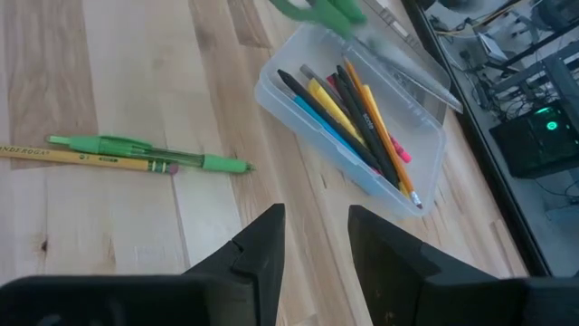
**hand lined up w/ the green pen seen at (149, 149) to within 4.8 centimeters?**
no

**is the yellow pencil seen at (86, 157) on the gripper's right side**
no

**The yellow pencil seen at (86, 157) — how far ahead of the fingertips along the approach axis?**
8.5 centimeters forward.

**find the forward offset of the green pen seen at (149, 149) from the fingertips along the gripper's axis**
10.7 centimeters ahead.

